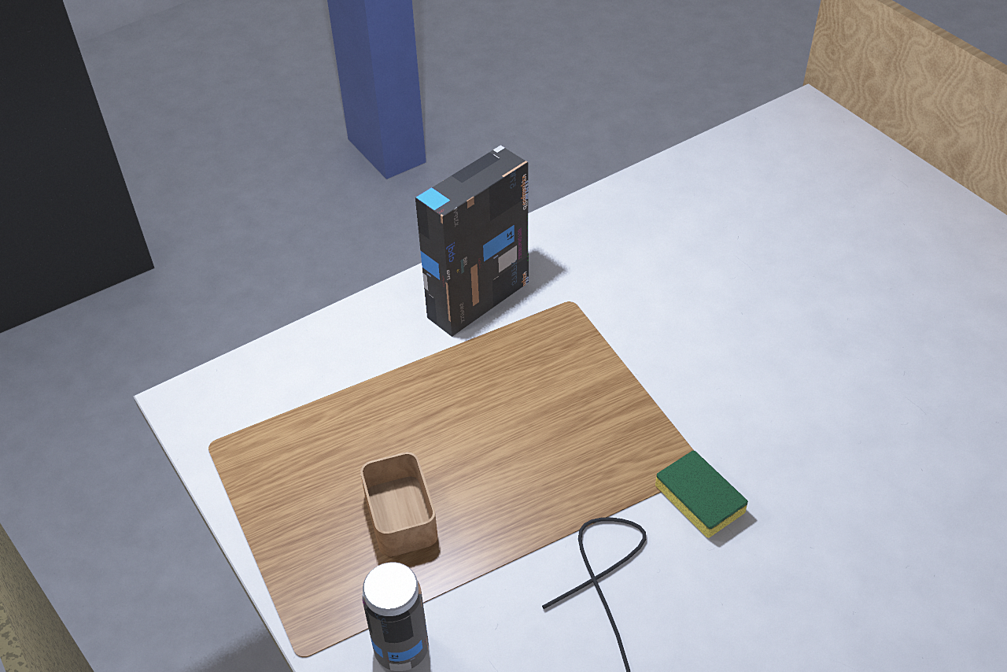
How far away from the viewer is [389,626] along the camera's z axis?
3.956 feet

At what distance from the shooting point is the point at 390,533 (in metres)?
1.353

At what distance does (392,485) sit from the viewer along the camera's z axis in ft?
4.790

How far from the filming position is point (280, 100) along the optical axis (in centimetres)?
360.4

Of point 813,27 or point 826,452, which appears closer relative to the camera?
point 826,452

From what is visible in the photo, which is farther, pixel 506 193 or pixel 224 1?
pixel 224 1

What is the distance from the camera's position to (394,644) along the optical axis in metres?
1.235

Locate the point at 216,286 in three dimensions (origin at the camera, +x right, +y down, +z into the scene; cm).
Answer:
(-77.9, -13.4, 302.4)

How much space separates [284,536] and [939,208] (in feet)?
3.833

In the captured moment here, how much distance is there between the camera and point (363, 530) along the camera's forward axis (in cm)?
141.8

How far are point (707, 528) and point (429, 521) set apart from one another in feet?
1.135

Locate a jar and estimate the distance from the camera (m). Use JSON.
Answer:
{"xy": [395, 616], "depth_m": 1.198}

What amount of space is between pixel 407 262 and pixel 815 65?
1370mm

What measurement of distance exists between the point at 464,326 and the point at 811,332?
51.2 centimetres

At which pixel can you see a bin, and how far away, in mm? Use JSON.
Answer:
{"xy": [399, 504], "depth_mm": 1441}

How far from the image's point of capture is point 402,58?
3069 millimetres

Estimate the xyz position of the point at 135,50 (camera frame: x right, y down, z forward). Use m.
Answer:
(-1.261, -0.978, 3.815)

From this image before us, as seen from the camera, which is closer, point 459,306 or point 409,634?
point 409,634

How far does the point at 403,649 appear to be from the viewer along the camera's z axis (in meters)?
1.247
